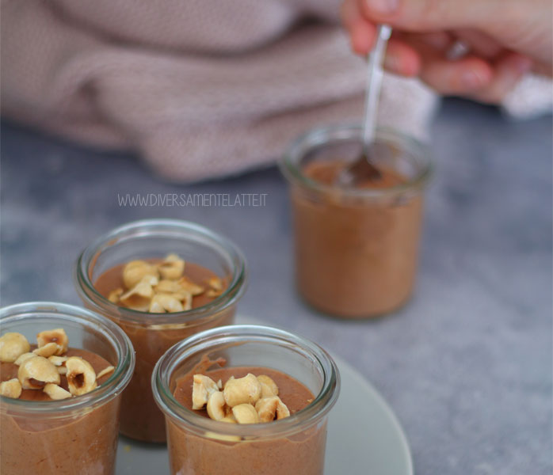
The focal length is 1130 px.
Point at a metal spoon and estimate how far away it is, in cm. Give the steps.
Position in the image: (370, 115)
Endpoints: (357, 183), (384, 24)
Span in the image = sqrt((384 - 357)**2 + (183 - 24)**2) = 161 px
Physical span ~ 7.9 cm
Distance = focal length * physical span / span in the image = 1130 * 7.9 / 161 = 55.4 cm
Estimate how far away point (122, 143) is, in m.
0.664
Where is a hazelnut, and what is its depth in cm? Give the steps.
Position in the image: (37, 373)
Endpoints: (17, 374), (59, 373)
Span in the image = sqrt((59 - 17)**2 + (374 - 373)**2) = 42 px
Physical span ~ 1.4 cm
Distance = focal length * physical span / span in the image = 1130 * 1.4 / 42 = 37.7 cm
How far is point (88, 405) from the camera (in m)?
0.387
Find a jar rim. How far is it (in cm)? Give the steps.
Position in the image: (245, 337)
Endpoints: (151, 378), (338, 385)
Span in the image = sqrt((338 - 151)**2 + (385 - 378)**2) = 187 px
Physical span ~ 6.6 cm
Distance = focal length * physical span / span in the image = 1130 * 6.6 / 187 = 39.9 cm
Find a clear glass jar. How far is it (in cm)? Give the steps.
Position in the image: (158, 324)
Endpoints: (133, 438), (174, 219)
Span in the image = sqrt((174 - 133)**2 + (438 - 219)**2) = 223 px
Physical span ~ 8.7 cm
Distance = focal length * physical span / span in the image = 1130 * 8.7 / 223 = 44.1 cm
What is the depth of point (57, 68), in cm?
61.6
